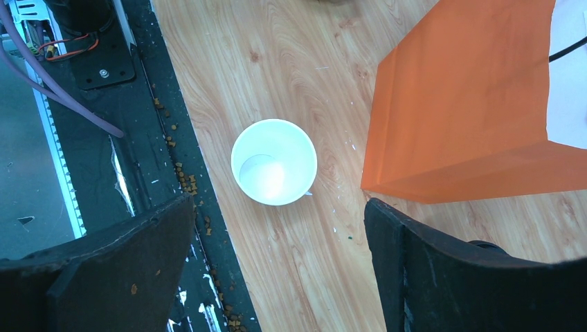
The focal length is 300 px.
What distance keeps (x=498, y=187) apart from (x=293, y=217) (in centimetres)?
23.7

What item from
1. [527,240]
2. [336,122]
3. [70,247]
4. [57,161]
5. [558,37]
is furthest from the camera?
[527,240]

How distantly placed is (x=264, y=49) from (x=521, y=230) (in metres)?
0.51

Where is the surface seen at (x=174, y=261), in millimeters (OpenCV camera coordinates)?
(-48, 41, 123)

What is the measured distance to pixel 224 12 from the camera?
1.448 ft

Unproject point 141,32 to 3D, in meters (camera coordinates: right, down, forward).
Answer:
(-0.215, -0.190, 0.425)

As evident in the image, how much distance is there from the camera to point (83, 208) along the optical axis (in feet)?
1.14

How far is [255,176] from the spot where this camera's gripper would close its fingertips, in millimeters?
257

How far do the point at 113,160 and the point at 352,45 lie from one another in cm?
38.8

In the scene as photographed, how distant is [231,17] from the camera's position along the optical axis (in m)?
0.44

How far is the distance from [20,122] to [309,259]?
395mm

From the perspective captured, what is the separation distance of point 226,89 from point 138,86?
11.4 cm

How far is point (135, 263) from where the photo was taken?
9.2 cm

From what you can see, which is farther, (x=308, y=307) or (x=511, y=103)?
(x=308, y=307)

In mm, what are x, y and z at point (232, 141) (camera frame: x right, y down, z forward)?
(-79, -31, 407)

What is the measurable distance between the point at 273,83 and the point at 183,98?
0.426 ft

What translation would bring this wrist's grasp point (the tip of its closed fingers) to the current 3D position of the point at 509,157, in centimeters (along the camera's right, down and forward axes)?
(16.7, -2.3, 6.8)

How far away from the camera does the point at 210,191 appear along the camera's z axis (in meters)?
0.41

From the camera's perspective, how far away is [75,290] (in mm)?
67

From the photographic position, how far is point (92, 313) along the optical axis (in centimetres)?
7.3

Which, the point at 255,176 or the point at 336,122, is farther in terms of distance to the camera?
the point at 336,122

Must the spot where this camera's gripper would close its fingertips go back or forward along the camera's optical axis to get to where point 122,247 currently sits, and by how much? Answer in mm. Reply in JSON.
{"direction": "back", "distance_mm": 64}

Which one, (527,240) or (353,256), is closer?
(353,256)

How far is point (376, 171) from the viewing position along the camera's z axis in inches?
15.62

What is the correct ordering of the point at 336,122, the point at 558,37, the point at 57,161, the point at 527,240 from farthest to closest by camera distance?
the point at 527,240 > the point at 336,122 > the point at 57,161 > the point at 558,37

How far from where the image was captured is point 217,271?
0.39m

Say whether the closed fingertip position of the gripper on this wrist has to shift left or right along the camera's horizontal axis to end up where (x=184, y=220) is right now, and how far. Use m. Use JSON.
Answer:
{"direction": "left", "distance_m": 0.042}
